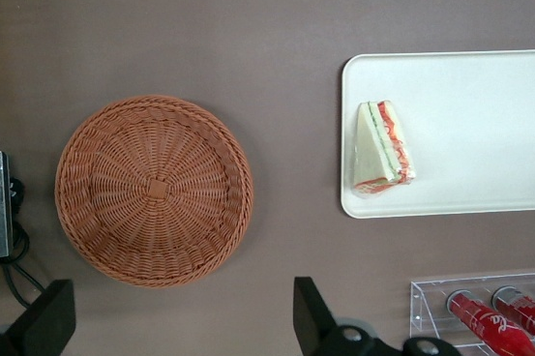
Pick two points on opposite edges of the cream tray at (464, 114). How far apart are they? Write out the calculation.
True size: about 26.6 cm
Opposite edges: (438, 53), (442, 213)
Size in the image = sqrt((442 - 438)^2 + (213 - 53)^2) = 160 px
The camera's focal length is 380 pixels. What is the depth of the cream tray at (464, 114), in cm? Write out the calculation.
Depth = focal length * true size / size in the image = 380 * 26.6 / 160 = 63.2 cm
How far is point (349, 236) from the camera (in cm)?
63.7
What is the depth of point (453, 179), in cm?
62.6
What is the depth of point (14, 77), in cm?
57.8
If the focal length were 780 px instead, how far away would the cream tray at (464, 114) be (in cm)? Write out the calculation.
Depth = focal length * true size / size in the image = 780 * 26.6 / 160 = 129.7 cm
